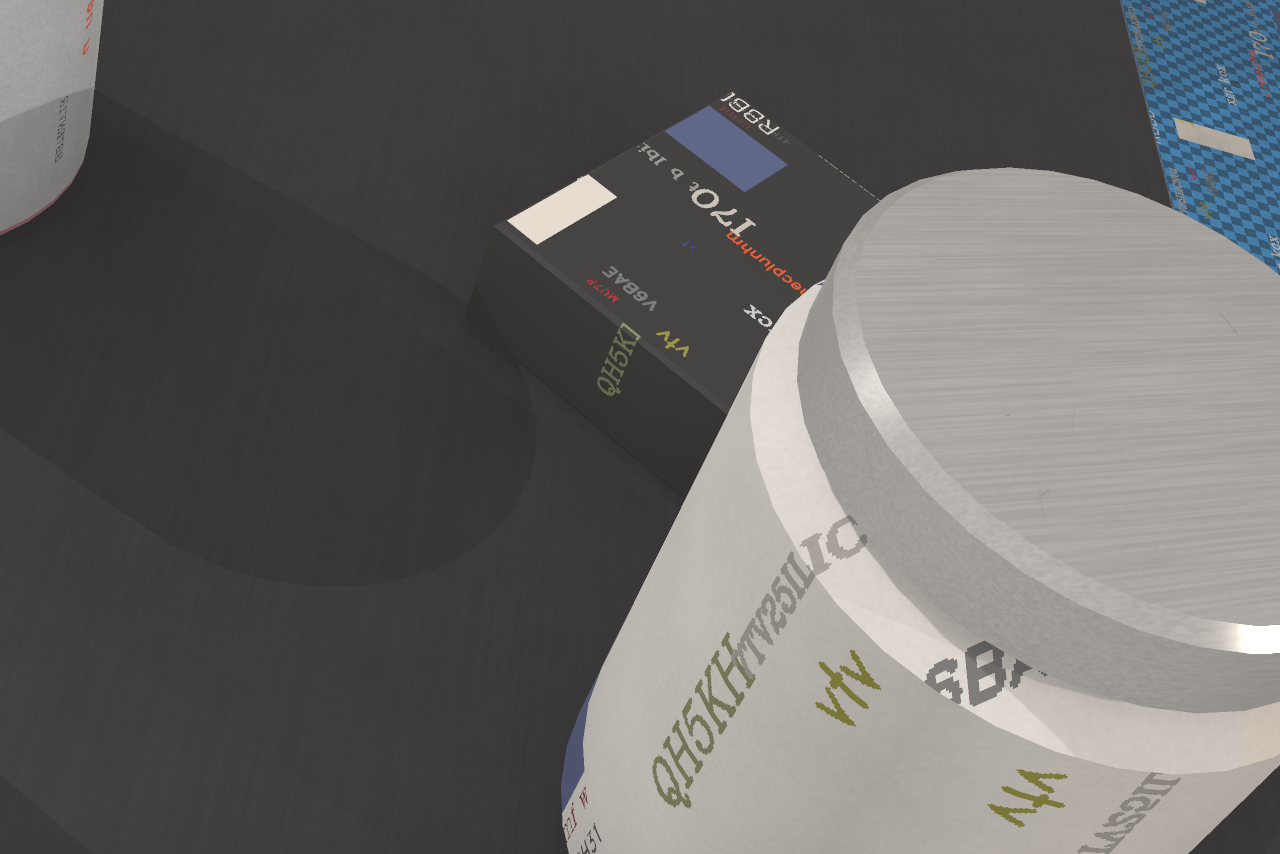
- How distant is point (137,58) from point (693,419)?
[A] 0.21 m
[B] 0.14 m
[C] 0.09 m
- B
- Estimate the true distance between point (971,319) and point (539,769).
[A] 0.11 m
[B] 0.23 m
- A
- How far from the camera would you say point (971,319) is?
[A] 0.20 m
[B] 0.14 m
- A
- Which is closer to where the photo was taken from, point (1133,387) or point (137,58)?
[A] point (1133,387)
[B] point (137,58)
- A
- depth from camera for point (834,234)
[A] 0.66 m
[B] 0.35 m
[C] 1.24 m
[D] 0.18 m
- B
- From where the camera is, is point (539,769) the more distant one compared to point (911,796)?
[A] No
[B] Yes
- B
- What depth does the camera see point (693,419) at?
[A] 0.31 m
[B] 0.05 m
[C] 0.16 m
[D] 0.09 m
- A
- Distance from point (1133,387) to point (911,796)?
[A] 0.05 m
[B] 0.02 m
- A
